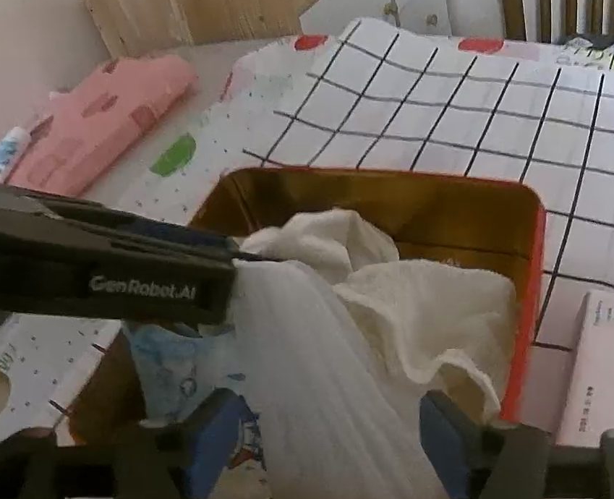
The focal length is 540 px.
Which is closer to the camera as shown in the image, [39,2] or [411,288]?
[411,288]

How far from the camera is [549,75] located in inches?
15.87

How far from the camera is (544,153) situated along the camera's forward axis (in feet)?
1.121

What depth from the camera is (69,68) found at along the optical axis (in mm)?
721

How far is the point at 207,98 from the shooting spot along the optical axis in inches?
20.92

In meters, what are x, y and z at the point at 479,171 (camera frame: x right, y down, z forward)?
(0.116, -0.053, 0.348)

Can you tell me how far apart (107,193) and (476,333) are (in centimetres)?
37.0

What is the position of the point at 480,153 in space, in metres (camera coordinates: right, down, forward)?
(0.121, -0.068, 0.360)

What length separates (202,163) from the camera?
451mm

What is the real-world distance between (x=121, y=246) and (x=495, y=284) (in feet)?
0.482

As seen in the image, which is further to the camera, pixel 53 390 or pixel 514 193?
pixel 53 390

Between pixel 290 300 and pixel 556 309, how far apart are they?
0.558 feet

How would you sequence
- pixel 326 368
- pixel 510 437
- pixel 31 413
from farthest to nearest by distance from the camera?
1. pixel 31 413
2. pixel 326 368
3. pixel 510 437

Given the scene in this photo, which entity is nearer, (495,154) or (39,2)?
(495,154)

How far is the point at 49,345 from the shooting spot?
1.155 ft

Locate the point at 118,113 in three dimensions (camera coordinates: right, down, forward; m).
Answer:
(-0.195, -0.141, 0.522)

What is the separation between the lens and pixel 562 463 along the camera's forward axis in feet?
0.256

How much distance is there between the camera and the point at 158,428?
93mm

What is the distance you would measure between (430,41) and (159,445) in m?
0.486

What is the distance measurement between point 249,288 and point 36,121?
63.8cm

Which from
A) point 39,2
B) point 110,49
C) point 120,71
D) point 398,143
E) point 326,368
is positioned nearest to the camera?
point 326,368

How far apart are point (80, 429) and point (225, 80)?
416mm

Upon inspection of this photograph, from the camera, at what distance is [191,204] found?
1.357 ft
